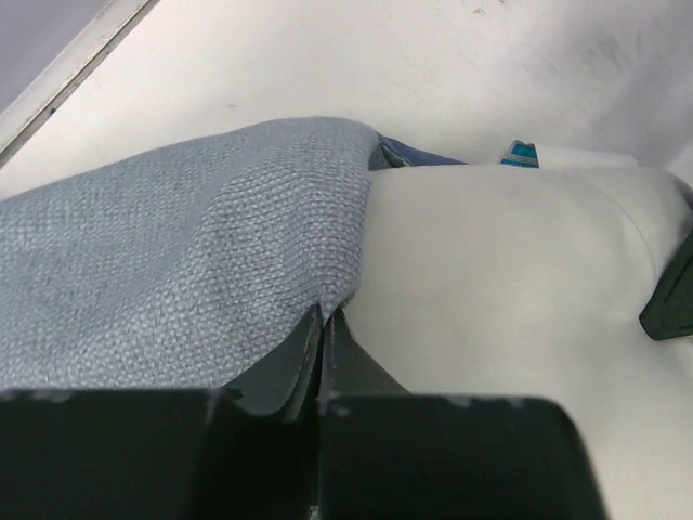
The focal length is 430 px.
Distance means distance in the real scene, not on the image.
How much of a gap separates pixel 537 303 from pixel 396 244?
0.072 metres

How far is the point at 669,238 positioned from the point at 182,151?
240mm

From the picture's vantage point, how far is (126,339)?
15.8 cm

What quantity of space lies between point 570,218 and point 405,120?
0.444 feet

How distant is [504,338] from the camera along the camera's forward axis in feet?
0.641

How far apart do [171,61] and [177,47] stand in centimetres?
1.1

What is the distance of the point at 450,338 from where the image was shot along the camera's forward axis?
0.636 ft

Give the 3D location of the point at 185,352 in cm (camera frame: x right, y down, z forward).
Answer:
(-5.9, 3.1, 15.5)

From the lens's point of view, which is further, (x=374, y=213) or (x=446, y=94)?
(x=446, y=94)

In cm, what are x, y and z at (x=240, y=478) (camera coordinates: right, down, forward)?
(-1.1, 2.1, 4.3)

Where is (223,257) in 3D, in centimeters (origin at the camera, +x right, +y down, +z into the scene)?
(-4.7, -0.4, 16.3)

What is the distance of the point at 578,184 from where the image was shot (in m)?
0.216

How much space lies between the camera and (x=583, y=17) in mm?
287

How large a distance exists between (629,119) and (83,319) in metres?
0.344

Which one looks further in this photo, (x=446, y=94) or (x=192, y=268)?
(x=446, y=94)

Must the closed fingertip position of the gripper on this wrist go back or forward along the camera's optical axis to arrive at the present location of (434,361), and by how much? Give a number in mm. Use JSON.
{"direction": "forward", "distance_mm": 43}

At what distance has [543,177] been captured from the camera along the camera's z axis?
0.705ft

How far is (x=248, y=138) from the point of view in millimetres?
198

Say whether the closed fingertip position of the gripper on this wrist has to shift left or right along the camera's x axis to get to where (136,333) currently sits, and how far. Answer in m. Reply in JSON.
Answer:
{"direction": "left", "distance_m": 0.073}

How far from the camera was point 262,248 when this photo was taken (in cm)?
16.2

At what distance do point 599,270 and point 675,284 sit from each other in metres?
0.029

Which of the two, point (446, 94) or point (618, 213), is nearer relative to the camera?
point (618, 213)

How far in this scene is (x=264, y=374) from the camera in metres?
0.086

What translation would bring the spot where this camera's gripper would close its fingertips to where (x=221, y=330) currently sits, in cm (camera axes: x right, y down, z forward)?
(-4.1, 0.6, 0.7)

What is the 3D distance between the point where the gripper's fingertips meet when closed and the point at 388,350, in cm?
5.1
